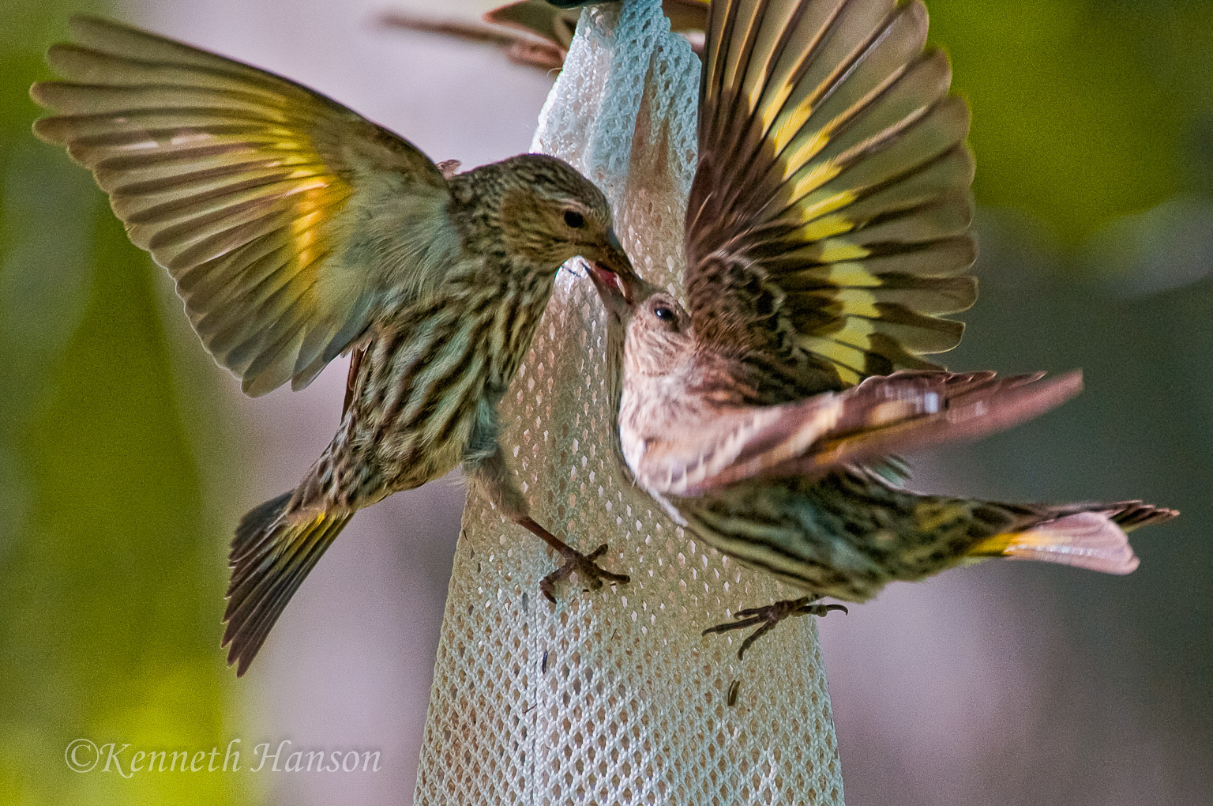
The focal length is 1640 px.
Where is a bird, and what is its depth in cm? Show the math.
Pixel: (326, 274)
Endpoints: (88, 17), (598, 585)
Apparent span = √((598 − 88)² + (585 − 17)²) = 763 px
Actual span ≈ 10.5 cm
Distance = focal length × actual span ÷ apparent span = 1640 × 10.5 ÷ 763 = 22.6 cm
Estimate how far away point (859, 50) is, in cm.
20.9
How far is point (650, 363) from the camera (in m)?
0.22
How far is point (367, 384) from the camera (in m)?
0.24
